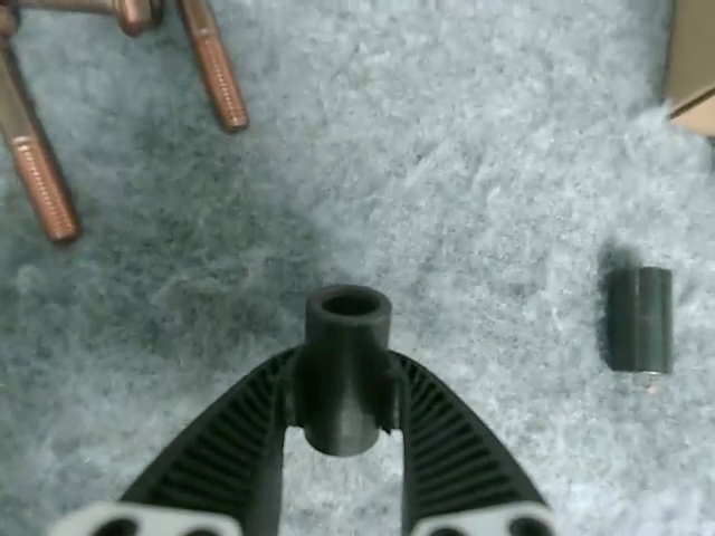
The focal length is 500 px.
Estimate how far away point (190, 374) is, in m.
0.144
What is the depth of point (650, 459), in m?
0.164
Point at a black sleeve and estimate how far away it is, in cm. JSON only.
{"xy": [349, 336], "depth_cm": 10.1}
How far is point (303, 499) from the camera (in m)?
0.146
